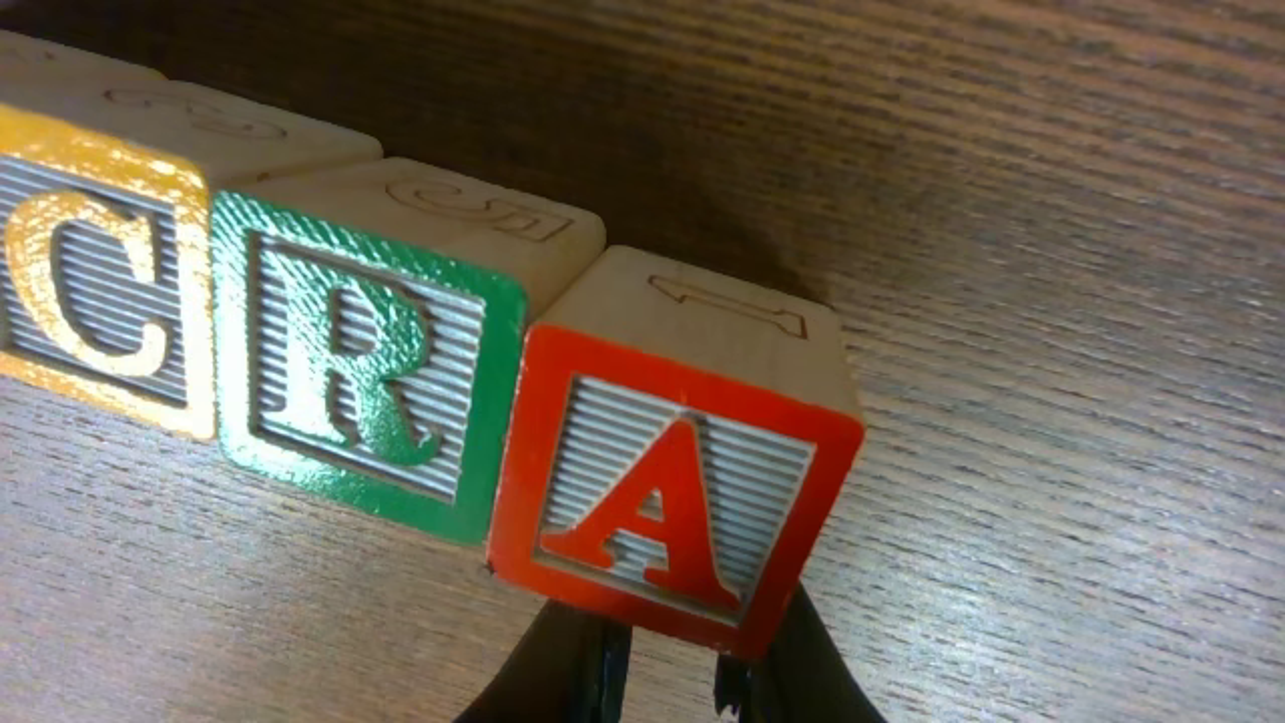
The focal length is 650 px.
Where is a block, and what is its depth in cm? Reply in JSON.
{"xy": [685, 438], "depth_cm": 5.6}
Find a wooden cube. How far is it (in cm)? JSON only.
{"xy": [37, 59], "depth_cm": 7.3}
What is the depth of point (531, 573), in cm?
6.5
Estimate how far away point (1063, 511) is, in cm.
8.5
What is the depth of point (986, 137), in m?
0.07
